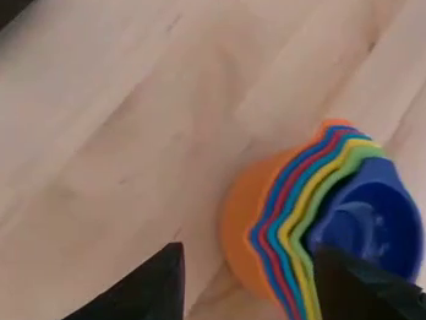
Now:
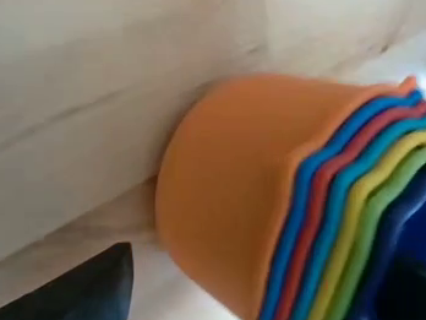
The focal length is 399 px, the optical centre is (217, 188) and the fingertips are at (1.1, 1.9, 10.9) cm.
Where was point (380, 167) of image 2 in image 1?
[295, 209]
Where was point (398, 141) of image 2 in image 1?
[309, 181]
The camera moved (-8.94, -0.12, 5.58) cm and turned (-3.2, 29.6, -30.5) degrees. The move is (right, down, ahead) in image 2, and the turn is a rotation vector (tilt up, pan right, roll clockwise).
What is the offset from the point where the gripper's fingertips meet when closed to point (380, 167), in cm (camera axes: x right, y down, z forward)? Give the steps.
In image 1: (295, 209)
Lens distortion: small
Without the rotation = (295, 209) rotated by (3.2, -29.6, 30.5) degrees = (77, 169)
Parallax in x = 77 - 380 = -303 px
Pixels from centre = 77 - 217 = -140 px
Depth = (focal length * move right - pixels from centre * move ahead) / parallax = (399 * (-8.94) - (-140) * 5.58) / (-303) = (-3567.06 - (-781.2)) / (-303) = -2785.86 / (-303) = 9.2 cm
Right of the camera = (x - centre x) * depth / focal length = (380 - 217) * 9.2 / 399 = 3.8 cm
Down from the camera = (y - centre y) * depth / focal length = (167 - 188) * 9.2 / 399 = -0.5 cm
Offset = (right, down, depth) - fingertips = (3.8, -0.5, 9.2) - (1.1, 1.9, 10.9) = (2.7, -2.4, -1.7) cm
Is that point where the fingertips would close? no
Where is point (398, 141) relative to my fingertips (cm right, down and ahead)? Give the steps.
In image 1: (309, 181)
Lens distortion: small
Without the rotation = (309, 181) rotated by (3.2, -29.6, 30.5) degrees = (105, 152)
Parallax in x = 105 - 398 = -293 px
Pixels from centre = 105 - 217 = -112 px
Depth = (focal length * move right - pixels from centre * move ahead) / parallax = (399 * (-8.94) - (-112) * 5.58) / (-293) = (-3567.06 - (-624.96)) / (-293) = -2942.1 / (-293) = 10.0 cm
Right of the camera = (x - centre x) * depth / focal length = (398 - 217) * 10.0 / 399 = 4.5 cm
Down from the camera = (y - centre y) * depth / focal length = (141 - 188) * 10.0 / 399 = -1.2 cm
Offset = (right, down, depth) - fingertips = (4.5, -1.2, 10.0) - (1.1, 1.9, 10.9) = (3.4, -3.1, -0.9) cm
Is that point where the fingertips would close? no
